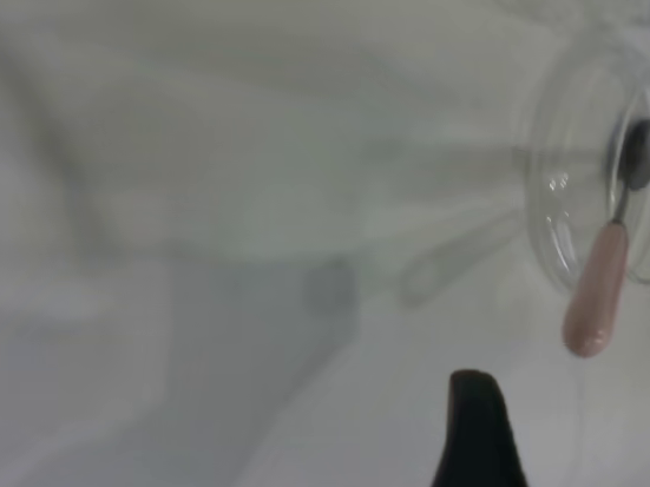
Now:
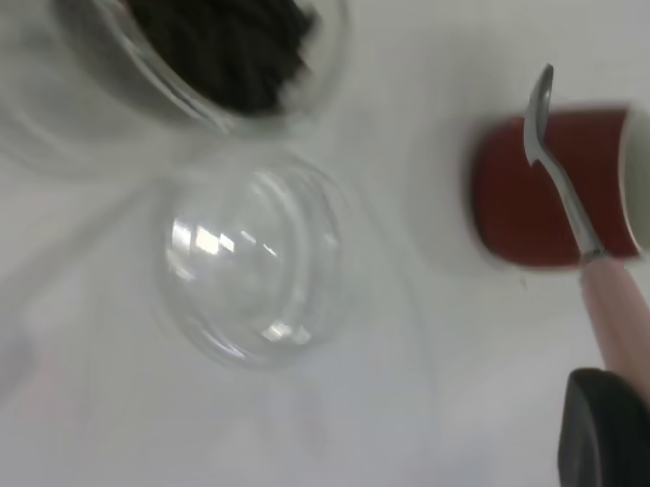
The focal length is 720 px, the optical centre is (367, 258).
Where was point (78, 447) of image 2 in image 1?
[406, 306]
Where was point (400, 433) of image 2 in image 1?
[637, 414]
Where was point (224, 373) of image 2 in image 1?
[529, 280]
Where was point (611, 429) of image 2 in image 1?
on the gripper
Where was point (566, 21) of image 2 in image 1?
out of view
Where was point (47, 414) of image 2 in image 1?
[393, 257]
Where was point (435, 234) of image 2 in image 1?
out of view
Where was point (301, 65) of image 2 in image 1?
out of view
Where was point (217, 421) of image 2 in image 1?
[512, 331]
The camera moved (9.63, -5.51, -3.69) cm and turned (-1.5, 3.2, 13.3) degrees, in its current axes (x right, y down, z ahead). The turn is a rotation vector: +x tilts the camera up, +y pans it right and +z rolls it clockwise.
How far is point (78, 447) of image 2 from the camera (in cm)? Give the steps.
Match in image 1: (406, 306)
Lens distortion: small
With the camera's turn undone = (406, 306) rotated by (1.5, -3.2, -13.3) degrees = (374, 282)
Shift in x = 374 − 78 = 296 px
Pixels from centre = 374 − 367 = 7 px
Depth = (focal length × move right − pixels from centre × move ahead) / shift = (720 × 9.63 − 7 × (-3.69)) / 296 = (6933.6 − (-25.83)) / 296 = 6959.43 / 296 = 23.5 cm
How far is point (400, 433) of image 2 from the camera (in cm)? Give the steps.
Match in image 1: (637, 414)
Lens distortion: small
With the camera's turn undone = (637, 414) rotated by (1.5, -3.2, -13.3) degrees = (617, 332)
Shift in x = 617 − 400 = 217 px
Pixels from centre = 617 − 367 = 250 px
Depth = (focal length × move right − pixels from centre × move ahead) / shift = (720 × 9.63 − 250 × (-3.69)) / 217 = (6933.6 − (-922.5)) / 217 = 7856.1 / 217 = 36.2 cm
